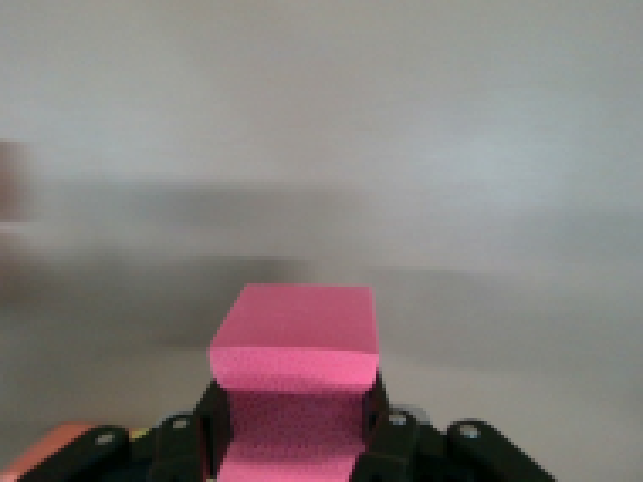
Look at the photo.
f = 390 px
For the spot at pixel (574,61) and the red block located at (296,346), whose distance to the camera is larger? The spot at pixel (574,61).
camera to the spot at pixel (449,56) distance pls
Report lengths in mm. 264 millimeters.
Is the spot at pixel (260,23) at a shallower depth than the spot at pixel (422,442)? No.
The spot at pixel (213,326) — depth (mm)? 302 millimeters.
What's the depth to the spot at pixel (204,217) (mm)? 291 millimeters.
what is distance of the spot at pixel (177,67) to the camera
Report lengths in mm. 276 millimeters.
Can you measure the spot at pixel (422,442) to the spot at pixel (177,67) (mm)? 280 millimeters.
